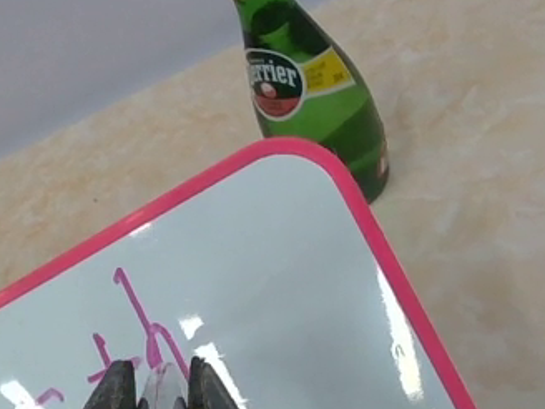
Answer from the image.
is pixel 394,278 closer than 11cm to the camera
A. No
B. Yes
A.
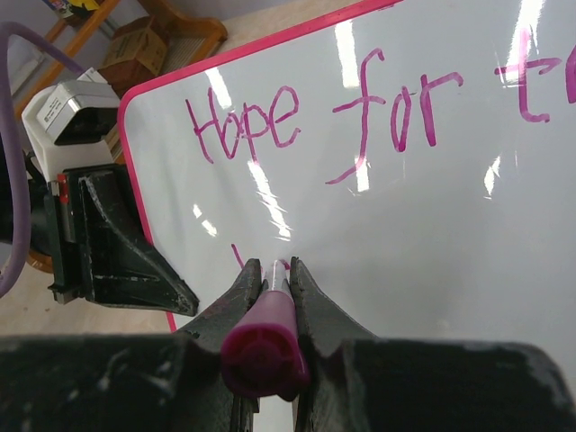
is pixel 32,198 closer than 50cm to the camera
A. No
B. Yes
B.
